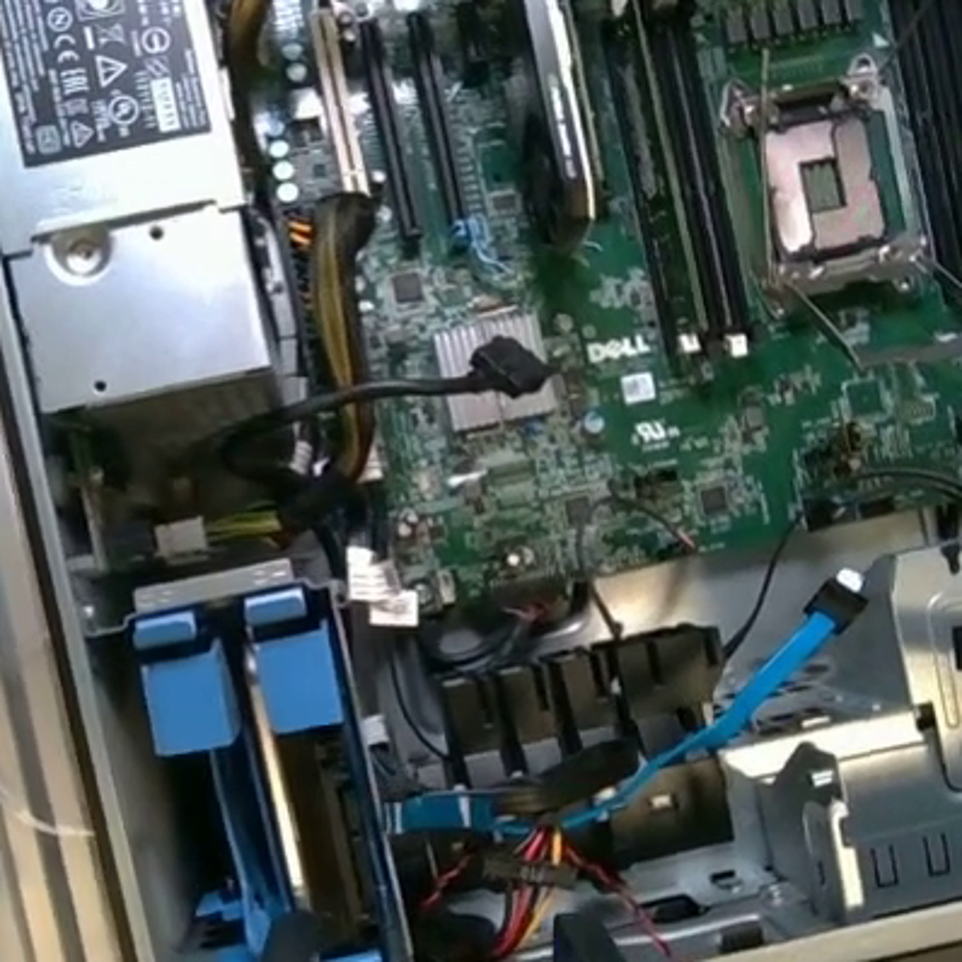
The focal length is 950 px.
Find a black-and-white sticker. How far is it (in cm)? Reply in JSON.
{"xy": [88, 78], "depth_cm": 25.0}
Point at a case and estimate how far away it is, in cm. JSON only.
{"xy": [852, 958], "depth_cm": 25.9}
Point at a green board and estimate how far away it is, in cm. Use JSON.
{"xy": [680, 400], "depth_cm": 40.8}
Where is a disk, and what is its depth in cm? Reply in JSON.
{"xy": [293, 825], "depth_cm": 27.3}
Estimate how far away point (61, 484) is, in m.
0.26
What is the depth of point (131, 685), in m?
0.28
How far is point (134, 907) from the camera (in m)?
0.25
